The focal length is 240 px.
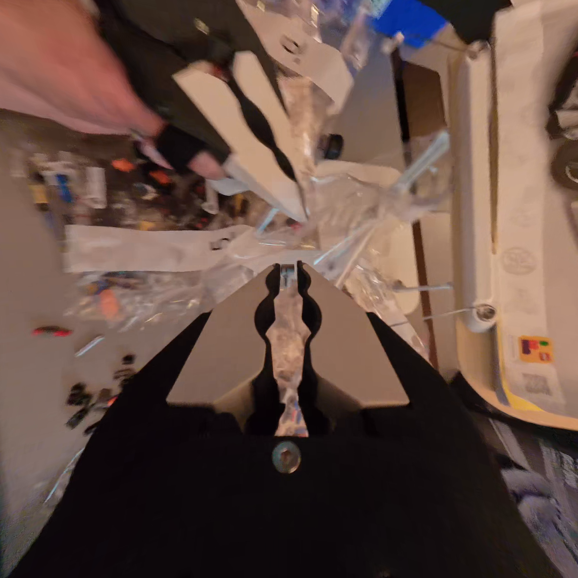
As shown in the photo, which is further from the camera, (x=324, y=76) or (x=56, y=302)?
(x=324, y=76)

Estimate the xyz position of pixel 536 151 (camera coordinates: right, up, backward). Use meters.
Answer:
(0.162, 0.090, -0.159)

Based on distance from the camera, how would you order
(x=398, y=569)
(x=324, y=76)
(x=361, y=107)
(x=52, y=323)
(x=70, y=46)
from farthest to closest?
1. (x=361, y=107)
2. (x=324, y=76)
3. (x=52, y=323)
4. (x=70, y=46)
5. (x=398, y=569)

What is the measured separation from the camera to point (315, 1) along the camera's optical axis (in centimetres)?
26.5

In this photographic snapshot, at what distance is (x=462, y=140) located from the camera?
0.608ft

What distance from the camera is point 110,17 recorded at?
104mm

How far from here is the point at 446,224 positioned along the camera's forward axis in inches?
16.59

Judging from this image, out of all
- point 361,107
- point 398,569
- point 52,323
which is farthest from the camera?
point 361,107

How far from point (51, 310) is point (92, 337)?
0.129 feet

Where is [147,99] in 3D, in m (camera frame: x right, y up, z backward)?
(-0.067, 0.090, -0.116)

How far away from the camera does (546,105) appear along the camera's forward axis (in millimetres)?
157

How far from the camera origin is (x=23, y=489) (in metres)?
0.200

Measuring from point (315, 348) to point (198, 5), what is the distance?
177 millimetres

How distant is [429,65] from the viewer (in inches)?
16.78

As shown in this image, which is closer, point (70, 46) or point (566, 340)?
point (70, 46)

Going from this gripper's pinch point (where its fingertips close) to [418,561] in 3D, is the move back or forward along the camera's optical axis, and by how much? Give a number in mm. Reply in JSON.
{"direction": "back", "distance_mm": 115}

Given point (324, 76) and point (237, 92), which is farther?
point (324, 76)

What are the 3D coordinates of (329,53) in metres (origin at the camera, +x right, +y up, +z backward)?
(0.044, 0.254, -0.262)

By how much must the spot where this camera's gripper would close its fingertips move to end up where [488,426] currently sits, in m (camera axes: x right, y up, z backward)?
(0.266, -0.198, -0.171)

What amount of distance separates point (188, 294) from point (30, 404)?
0.154 meters

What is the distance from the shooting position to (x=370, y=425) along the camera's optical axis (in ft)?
0.198

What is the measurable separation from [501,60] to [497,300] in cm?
16.6

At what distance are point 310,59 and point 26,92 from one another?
25.4cm

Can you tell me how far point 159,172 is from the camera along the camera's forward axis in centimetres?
23.7

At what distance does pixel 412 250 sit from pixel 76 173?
41.8cm

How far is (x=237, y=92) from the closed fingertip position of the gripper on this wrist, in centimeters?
10.4

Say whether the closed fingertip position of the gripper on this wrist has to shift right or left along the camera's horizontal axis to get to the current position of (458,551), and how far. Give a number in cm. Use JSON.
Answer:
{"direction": "right", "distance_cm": 2.6}
